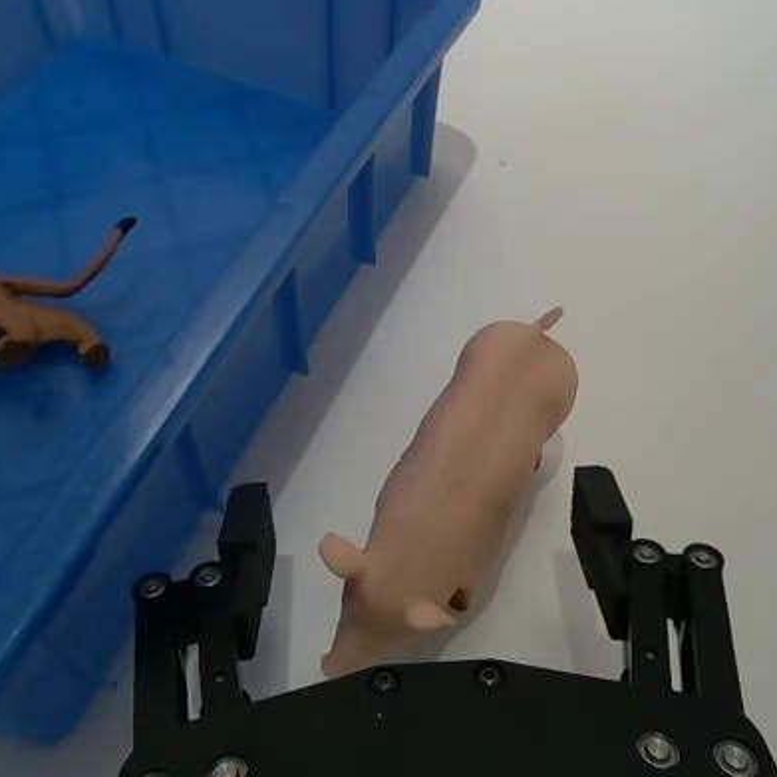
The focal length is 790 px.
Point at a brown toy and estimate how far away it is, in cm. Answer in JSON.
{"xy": [450, 497], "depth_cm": 16.6}
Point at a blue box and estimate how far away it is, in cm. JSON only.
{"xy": [66, 46], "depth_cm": 31.2}
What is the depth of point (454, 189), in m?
0.285
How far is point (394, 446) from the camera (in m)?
0.221
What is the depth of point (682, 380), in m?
0.241
